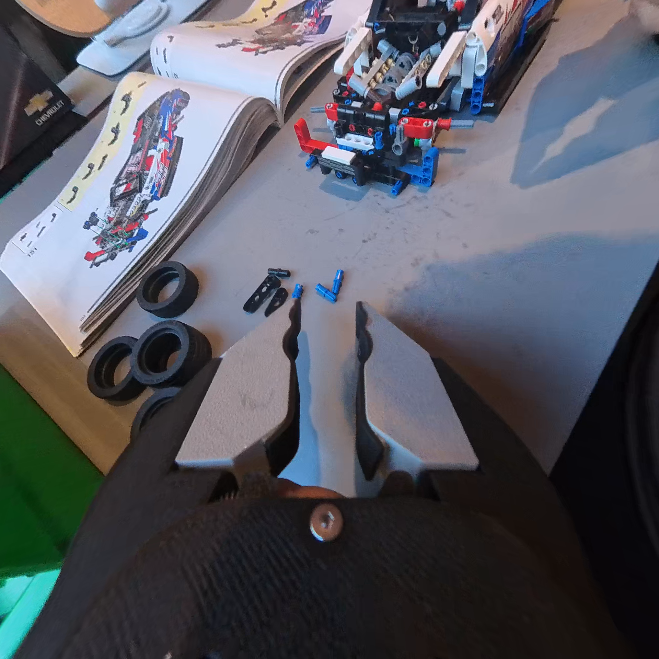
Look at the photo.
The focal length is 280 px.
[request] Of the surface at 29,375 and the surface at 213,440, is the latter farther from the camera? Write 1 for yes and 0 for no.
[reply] 0
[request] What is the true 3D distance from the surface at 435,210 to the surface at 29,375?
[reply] 333 millimetres
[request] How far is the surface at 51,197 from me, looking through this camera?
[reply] 312 millimetres
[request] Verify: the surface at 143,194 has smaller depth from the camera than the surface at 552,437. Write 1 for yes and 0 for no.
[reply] 0
